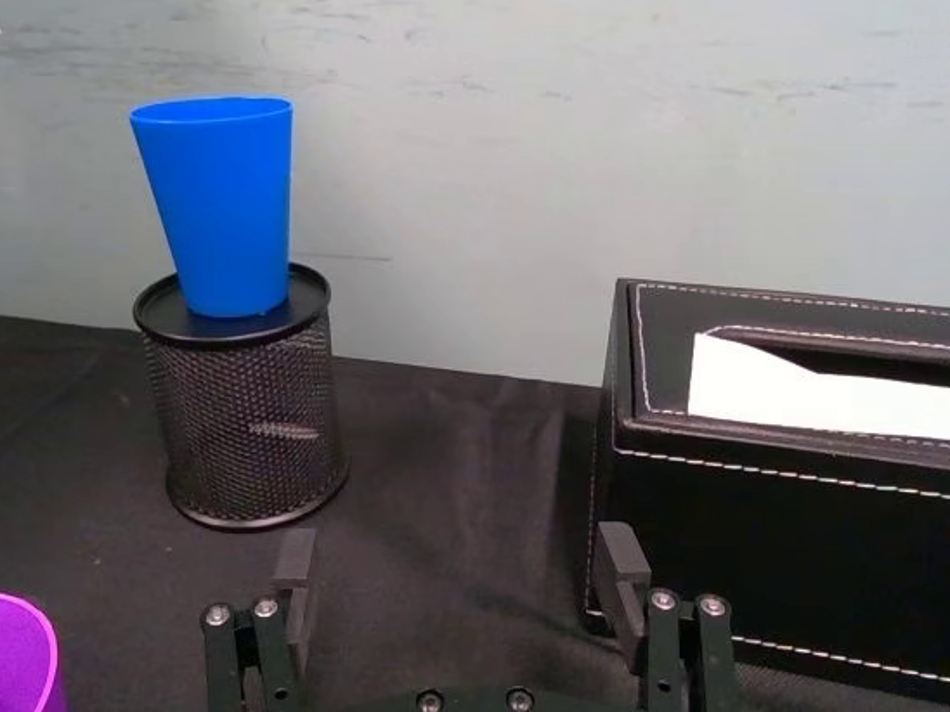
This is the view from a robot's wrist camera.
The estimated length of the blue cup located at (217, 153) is 4 inches.
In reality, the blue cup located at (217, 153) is 2 inches wide.
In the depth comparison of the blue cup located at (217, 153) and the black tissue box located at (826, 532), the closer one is the black tissue box.
